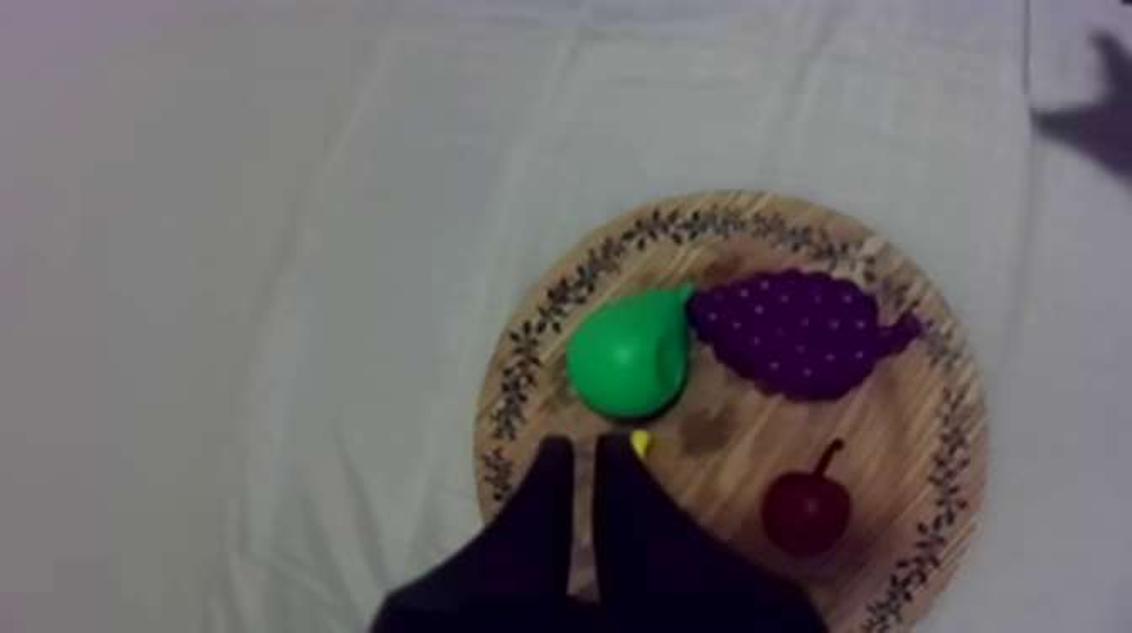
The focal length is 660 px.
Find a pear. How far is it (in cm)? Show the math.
Position in the image: (629, 352)
Edge pixels: (623, 420), (631, 295)
Size in the image = √((631 - 623)² + (420 - 295)²) = 125 px
Physical size ≈ 7.2 cm
Distance from the camera = focal length · physical size / size in the image = 660 · 7.2 / 125 = 38.0 cm
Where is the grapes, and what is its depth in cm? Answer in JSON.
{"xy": [792, 334], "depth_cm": 34.0}
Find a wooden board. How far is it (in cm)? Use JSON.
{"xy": [893, 438], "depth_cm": 34.9}
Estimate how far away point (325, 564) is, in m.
0.479
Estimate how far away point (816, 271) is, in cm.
34.8
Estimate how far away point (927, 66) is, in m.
0.386
